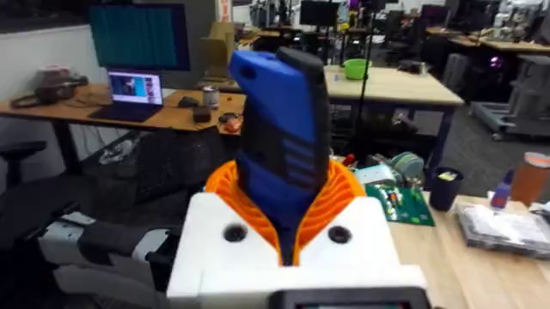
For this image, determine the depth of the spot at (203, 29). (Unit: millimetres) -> 2708 mm, roughly.
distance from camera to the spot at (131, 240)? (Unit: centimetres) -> Estimated at 43.6 cm.
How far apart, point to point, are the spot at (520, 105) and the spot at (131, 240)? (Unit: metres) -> Roughly 4.293 m in a straight line.
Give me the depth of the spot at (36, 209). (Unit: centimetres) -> Close to 144.4 cm.
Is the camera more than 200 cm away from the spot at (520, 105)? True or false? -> True.
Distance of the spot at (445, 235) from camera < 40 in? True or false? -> True.
